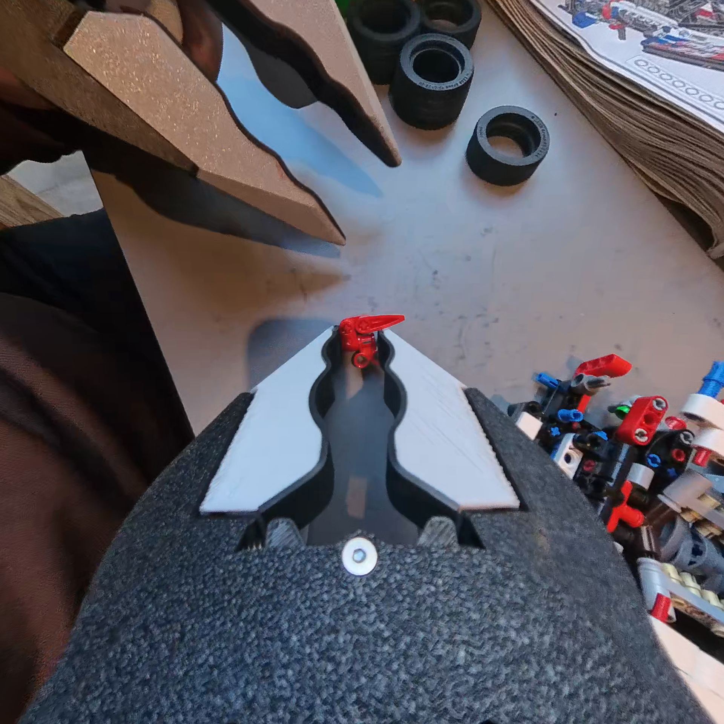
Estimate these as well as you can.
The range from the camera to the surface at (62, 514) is 14.4 centimetres.
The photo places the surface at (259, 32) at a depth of 10.9 centimetres.
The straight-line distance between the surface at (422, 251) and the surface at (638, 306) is 12.2 centimetres.
